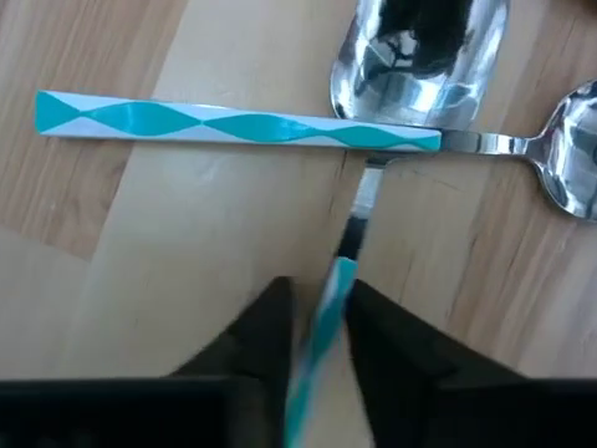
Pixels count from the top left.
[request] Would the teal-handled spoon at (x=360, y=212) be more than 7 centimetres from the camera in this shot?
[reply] Yes
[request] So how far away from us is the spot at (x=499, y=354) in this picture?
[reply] ~10.7 centimetres
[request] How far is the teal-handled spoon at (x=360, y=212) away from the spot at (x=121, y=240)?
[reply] ~6.1 centimetres
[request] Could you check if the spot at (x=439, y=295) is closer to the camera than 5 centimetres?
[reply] No
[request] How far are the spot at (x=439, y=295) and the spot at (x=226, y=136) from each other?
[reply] ~6.7 centimetres
